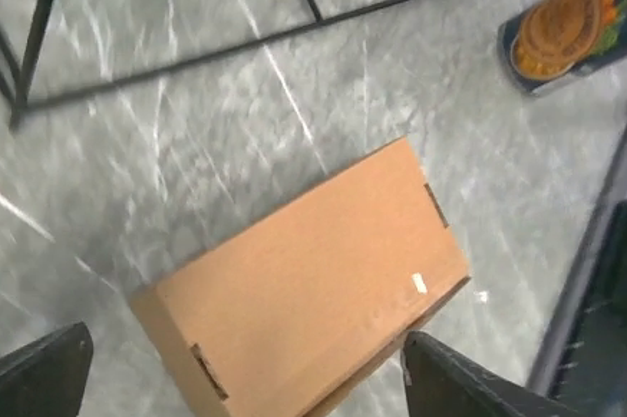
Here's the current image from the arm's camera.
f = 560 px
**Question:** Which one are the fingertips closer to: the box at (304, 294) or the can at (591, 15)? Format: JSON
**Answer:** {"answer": "box"}

